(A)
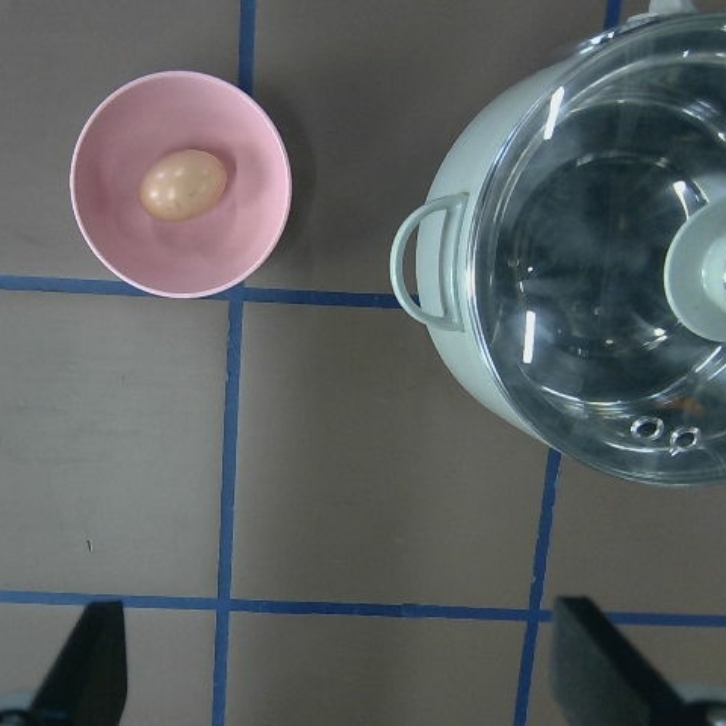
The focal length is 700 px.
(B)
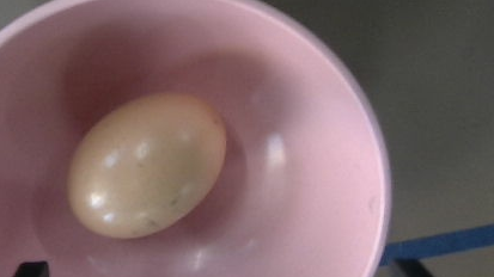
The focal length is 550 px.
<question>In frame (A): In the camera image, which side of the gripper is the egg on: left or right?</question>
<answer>left</answer>
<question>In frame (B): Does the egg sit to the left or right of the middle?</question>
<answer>left</answer>
